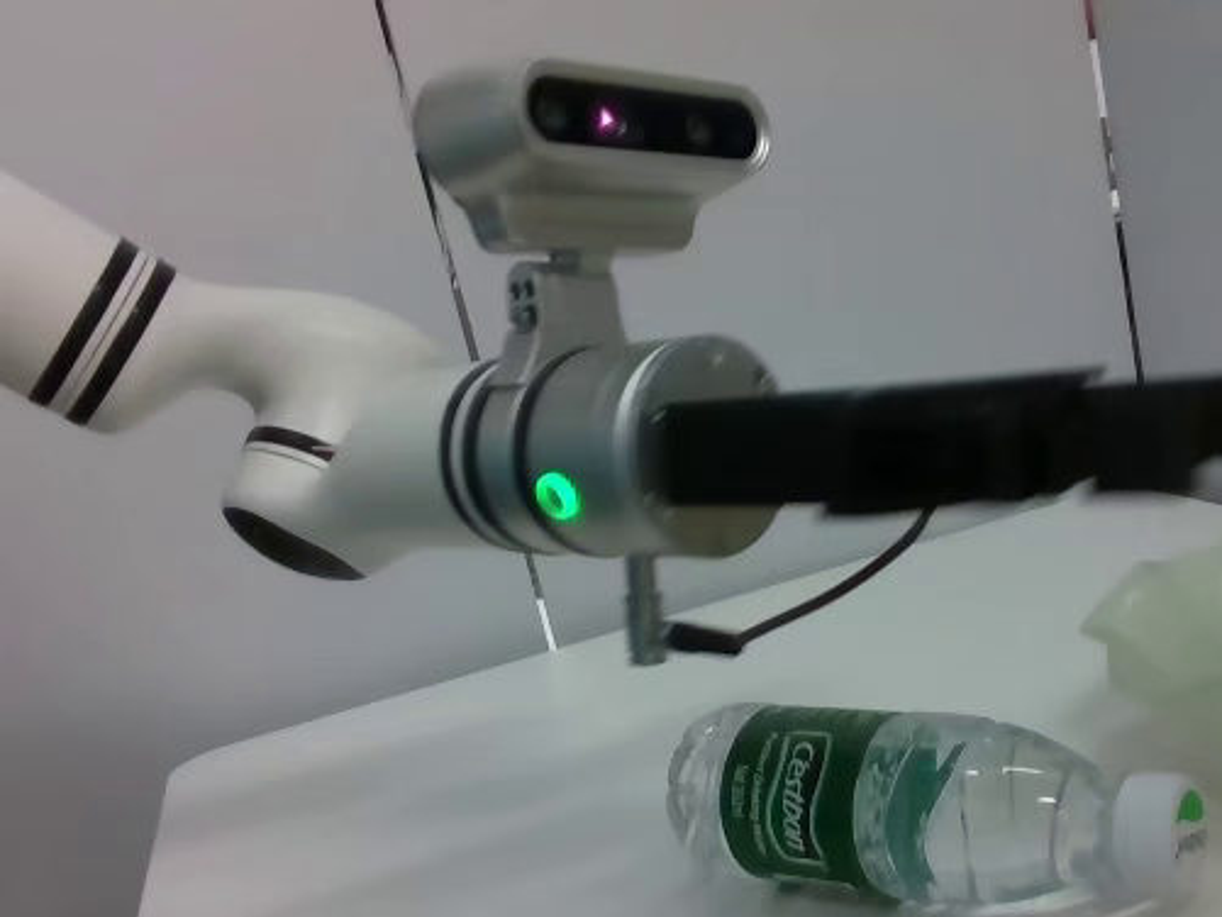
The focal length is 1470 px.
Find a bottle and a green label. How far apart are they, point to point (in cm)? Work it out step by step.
Bottle: at (930, 810), depth ≈ 44.4 cm
Green label: at (793, 762), depth ≈ 47.4 cm
Gap across the image ≈ 4.3 cm
Depth gap = 47.4 - 44.4 = 3.0 cm
Total distance = sqrt(gap across the image^2 + depth gap^2) = sqrt(4.3^2 + 3.0^2) = 5.2 cm
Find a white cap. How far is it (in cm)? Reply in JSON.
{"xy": [1157, 818], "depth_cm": 41.6}
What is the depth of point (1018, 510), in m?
0.95
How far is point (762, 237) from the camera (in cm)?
86.1
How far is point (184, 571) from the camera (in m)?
0.81
